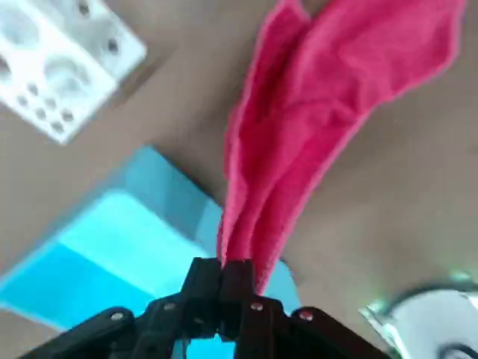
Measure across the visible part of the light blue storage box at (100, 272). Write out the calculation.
Actual size ≈ 25.4 cm
Edges: (47, 324), (193, 184)
Apparent size = √((193 - 47)² + (324 - 184)²) = 202 px
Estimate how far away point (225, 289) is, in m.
0.116
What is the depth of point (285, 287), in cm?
40.1
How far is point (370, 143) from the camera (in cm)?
33.3
